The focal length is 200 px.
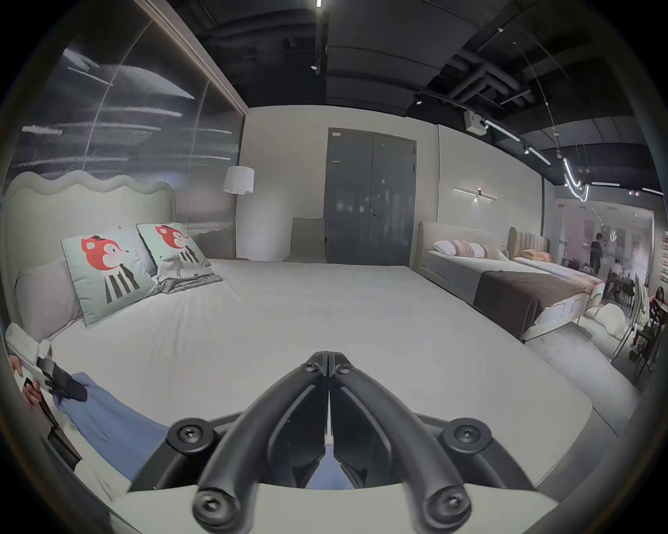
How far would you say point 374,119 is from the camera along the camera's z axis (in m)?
2.553

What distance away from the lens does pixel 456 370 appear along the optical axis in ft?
1.215

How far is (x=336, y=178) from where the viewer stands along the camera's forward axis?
9.103 ft

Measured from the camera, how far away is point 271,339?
48.2 cm

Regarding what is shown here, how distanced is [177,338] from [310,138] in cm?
307.6

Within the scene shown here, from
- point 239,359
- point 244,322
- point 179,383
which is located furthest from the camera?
point 244,322

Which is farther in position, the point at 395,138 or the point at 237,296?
the point at 395,138

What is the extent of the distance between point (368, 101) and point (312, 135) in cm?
104.9

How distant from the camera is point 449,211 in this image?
294.3 cm

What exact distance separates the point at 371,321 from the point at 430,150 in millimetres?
3359

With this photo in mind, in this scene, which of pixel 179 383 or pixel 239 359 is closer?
pixel 179 383

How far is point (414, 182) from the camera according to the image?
2.834 metres

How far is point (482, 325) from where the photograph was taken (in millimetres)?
573

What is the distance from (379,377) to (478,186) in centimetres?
399.2

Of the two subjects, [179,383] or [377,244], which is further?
[377,244]

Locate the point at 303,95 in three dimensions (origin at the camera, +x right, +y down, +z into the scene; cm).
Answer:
(-49.8, -282.2, 239.6)

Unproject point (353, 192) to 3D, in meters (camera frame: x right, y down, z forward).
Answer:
(0.295, -1.149, 2.836)

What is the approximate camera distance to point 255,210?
2.764 metres

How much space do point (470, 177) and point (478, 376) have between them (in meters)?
3.786

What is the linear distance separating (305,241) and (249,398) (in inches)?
76.89

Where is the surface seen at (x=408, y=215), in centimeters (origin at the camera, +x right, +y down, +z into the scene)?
(118.8, -84.3, 296.2)

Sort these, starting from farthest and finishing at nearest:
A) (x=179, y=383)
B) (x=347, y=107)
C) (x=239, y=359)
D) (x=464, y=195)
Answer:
(x=464, y=195), (x=347, y=107), (x=239, y=359), (x=179, y=383)

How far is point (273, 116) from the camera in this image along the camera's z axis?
246.0 cm
